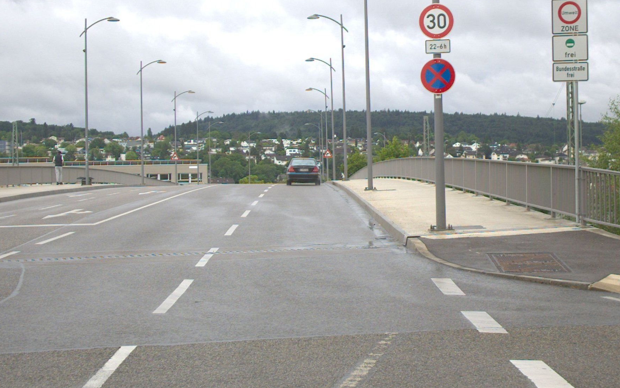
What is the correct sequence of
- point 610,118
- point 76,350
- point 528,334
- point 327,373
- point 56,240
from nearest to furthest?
point 327,373 < point 76,350 < point 528,334 < point 56,240 < point 610,118

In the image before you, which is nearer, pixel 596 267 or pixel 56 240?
pixel 596 267

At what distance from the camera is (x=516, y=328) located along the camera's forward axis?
1124 cm

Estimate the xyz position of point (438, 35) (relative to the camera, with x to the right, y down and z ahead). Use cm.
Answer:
(213, -261, 2004)

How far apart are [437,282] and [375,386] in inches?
281

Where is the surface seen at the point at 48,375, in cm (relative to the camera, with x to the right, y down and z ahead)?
(-192, 132, 885)

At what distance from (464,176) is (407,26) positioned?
670 inches

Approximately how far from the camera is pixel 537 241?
18.6 meters

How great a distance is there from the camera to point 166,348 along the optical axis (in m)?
9.96

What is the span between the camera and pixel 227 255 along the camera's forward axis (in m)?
18.6

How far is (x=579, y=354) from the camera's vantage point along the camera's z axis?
9960 mm

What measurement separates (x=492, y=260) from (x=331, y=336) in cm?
665

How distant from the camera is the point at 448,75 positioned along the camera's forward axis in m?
20.0

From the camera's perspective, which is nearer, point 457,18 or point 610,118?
point 457,18

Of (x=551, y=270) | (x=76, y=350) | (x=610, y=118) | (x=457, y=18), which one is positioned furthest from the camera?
(x=610, y=118)

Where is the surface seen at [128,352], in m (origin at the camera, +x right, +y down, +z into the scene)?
(-1.47, 1.27, 9.81)

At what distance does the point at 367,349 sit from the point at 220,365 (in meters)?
1.51

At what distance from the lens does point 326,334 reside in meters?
10.8

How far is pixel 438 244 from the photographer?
18.4 meters

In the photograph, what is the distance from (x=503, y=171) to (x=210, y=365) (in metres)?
20.9

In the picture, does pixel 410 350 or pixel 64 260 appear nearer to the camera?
pixel 410 350

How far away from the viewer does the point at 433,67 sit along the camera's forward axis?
20087 mm

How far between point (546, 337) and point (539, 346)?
50cm
